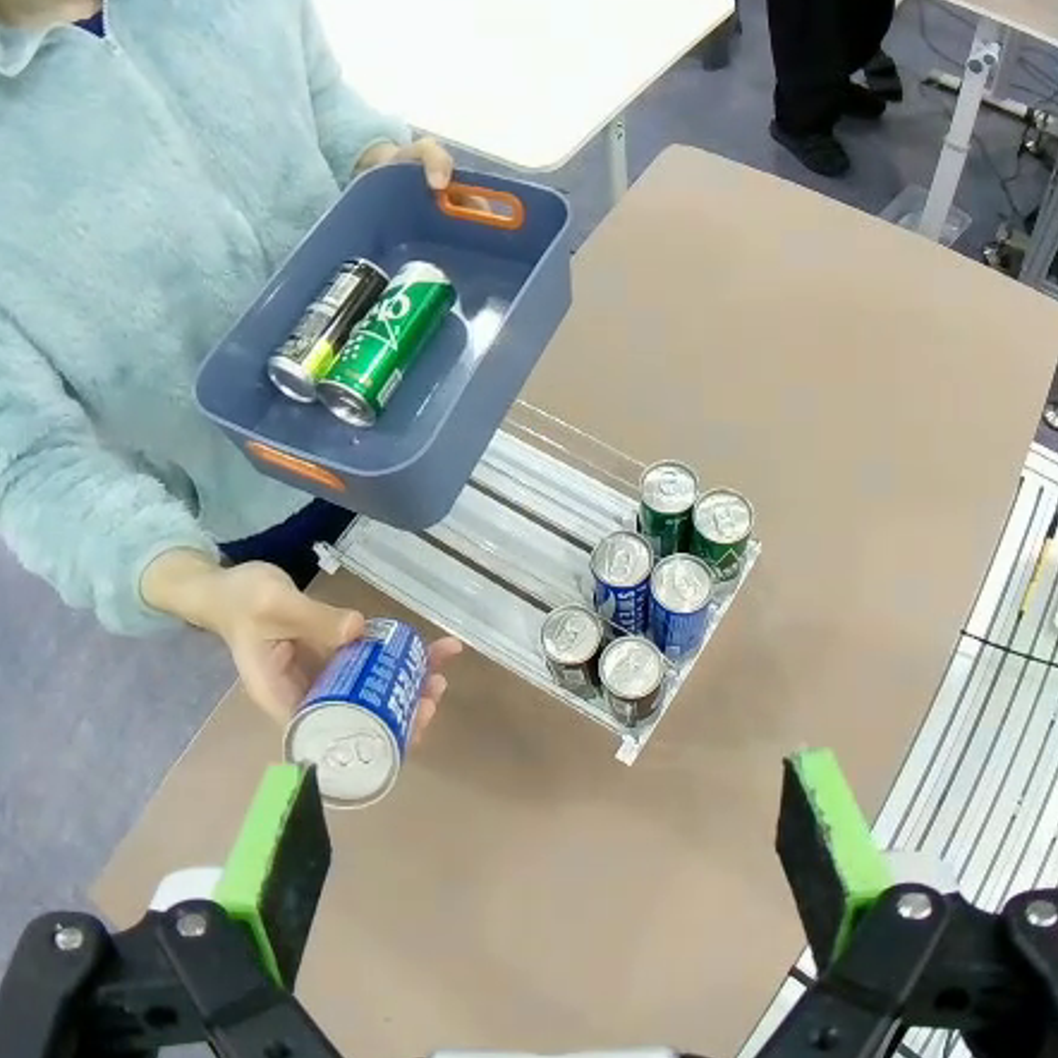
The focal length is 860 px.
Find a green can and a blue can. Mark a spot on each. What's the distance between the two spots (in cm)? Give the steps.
Green can: at (724, 515), depth ≈ 71.3 cm
Blue can: at (680, 580), depth ≈ 68.6 cm
Difference in the image plane ≈ 6.5 cm
Depth difference = 71.3 - 68.6 = 2.7 cm
Straight-line distance = sqrt(difference in the image plane^2 + depth difference^2) = sqrt(6.5^2 + 2.7^2) = 7.0 cm
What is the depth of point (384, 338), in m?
0.630
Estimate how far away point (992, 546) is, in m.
0.825
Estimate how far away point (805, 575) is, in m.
0.830
